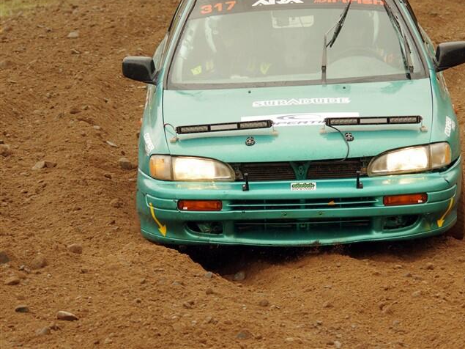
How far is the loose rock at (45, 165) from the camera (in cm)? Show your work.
Edge pixels: (32, 168), (56, 163)
Physical span ~ 20.1 cm
Span in the image = sqrt((56 - 32)**2 + (168 - 163)**2) = 25 px
Focal length ~ 2140 px
Distance = focal length * physical span / span in the image = 2140 * 20.1 / 25 = 1720.6 cm
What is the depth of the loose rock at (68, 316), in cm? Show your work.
Edge pixels: (56, 315), (78, 317)
Physical span ~ 11.2 cm
Span in the image = sqrt((78 - 56)**2 + (317 - 315)**2) = 22 px
Distance = focal length * physical span / span in the image = 2140 * 11.2 / 22 = 1089.5 cm
